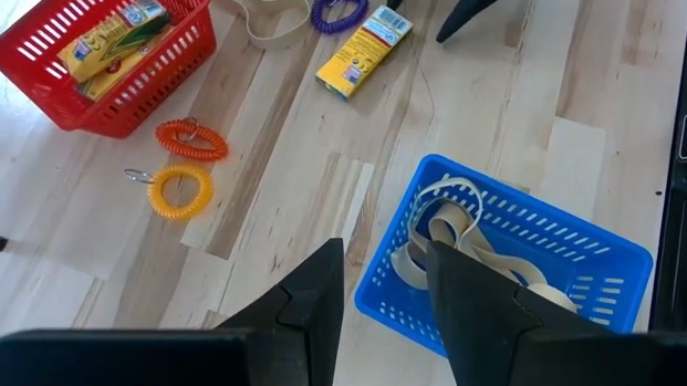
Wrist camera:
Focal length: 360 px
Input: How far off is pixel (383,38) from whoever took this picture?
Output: About 31.7 centimeters.
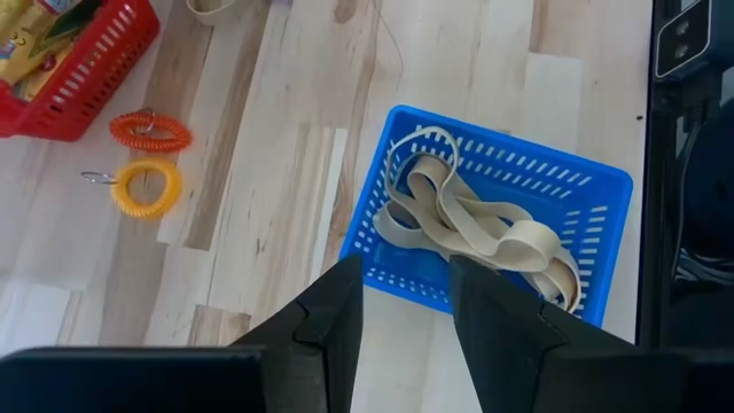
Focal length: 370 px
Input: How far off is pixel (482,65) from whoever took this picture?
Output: About 30.0 centimeters.
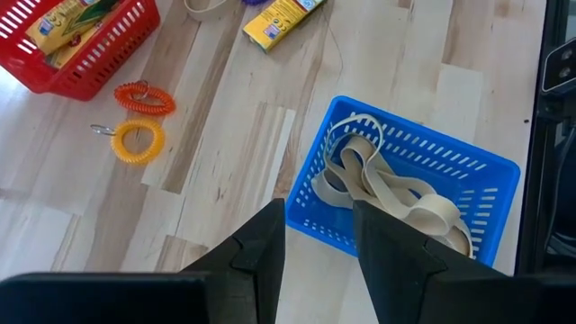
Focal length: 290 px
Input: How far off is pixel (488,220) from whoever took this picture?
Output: About 22.2 centimeters.
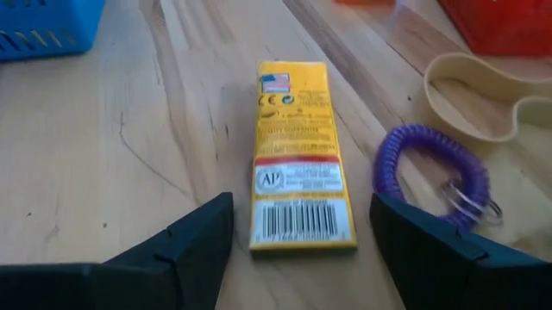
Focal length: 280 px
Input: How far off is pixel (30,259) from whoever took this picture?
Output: About 7.6 centimeters.
